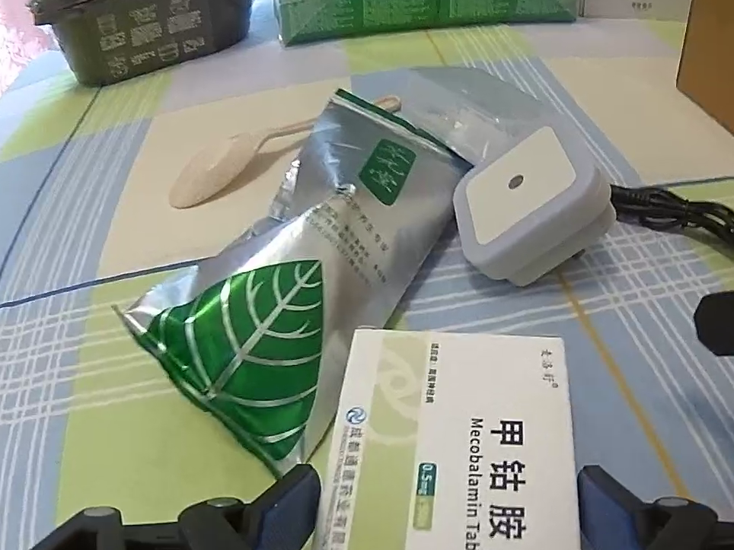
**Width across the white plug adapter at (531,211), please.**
6.3 centimeters.

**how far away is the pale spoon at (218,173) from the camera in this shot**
27.0 centimeters.

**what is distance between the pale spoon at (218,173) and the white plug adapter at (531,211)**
16.7 centimeters.

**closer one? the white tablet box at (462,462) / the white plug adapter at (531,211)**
The white tablet box.

